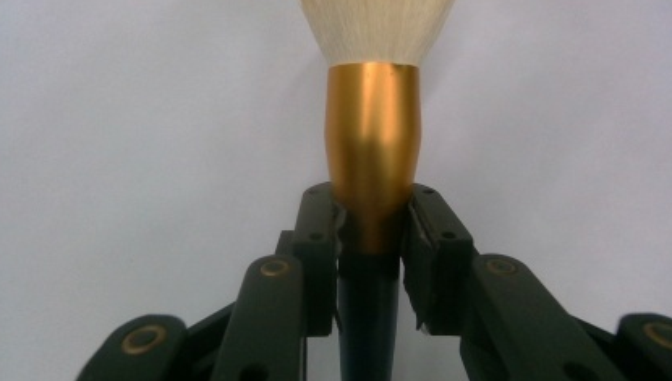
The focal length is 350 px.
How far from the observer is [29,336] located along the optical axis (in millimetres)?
122

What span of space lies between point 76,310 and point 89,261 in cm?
1.7

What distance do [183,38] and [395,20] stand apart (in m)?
0.102

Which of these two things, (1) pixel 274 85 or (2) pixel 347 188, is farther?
(1) pixel 274 85

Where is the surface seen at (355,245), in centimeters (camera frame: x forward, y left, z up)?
(8.0, -0.4, -1.3)

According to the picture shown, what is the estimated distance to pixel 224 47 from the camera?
0.448 feet

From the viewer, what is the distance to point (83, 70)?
5.15 inches

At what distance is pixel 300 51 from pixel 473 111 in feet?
0.244

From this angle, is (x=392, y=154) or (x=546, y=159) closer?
(x=392, y=154)

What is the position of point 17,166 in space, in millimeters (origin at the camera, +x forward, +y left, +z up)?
(126, 115, 9)

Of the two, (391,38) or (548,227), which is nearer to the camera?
(391,38)

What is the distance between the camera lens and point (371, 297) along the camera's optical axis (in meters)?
0.084

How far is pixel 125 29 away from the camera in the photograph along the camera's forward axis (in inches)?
5.25

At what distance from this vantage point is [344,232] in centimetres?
8.0

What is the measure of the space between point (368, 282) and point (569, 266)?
0.107 m

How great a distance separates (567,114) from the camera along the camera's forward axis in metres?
0.148

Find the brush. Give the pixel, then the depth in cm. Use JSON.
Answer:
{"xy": [373, 172], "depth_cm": 7.6}

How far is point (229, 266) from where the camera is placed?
13.0 centimetres
